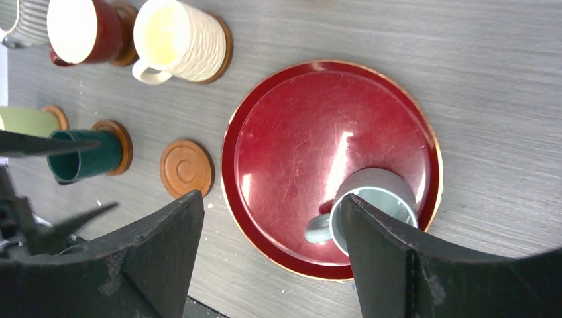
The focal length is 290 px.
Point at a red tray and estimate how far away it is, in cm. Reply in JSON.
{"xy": [329, 122], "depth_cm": 39.8}
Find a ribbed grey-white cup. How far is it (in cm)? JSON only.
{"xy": [22, 22], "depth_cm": 48.5}
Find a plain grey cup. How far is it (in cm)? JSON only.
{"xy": [373, 183], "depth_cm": 31.5}
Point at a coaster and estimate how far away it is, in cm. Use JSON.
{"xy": [186, 161], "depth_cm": 49.0}
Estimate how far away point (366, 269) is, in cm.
10.8
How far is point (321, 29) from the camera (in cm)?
38.6
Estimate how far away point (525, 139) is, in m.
0.321
